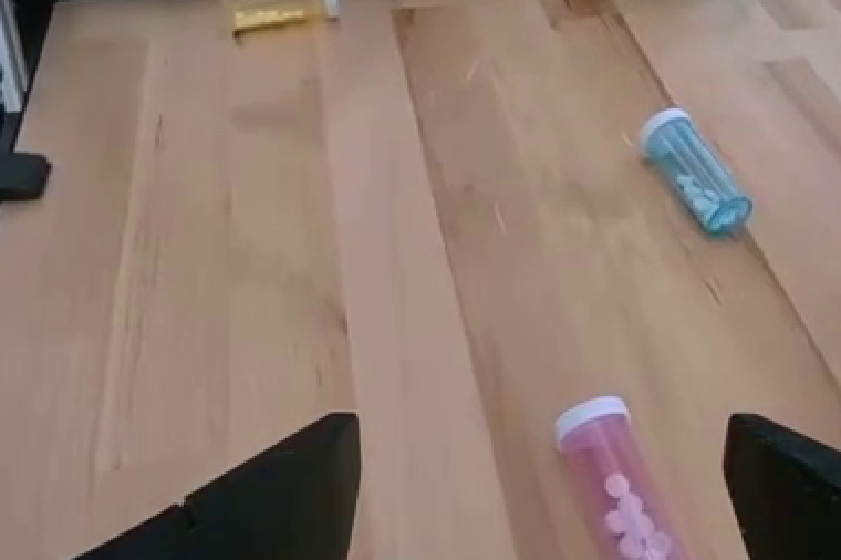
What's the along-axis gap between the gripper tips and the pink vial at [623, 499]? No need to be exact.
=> Roughly 11 cm ahead of the tips.
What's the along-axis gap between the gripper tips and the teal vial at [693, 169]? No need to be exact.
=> Roughly 24 cm ahead of the tips.
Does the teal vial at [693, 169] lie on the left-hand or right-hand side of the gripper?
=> For the teal vial at [693, 169], it's right.
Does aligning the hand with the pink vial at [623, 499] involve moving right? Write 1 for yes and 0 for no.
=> 1
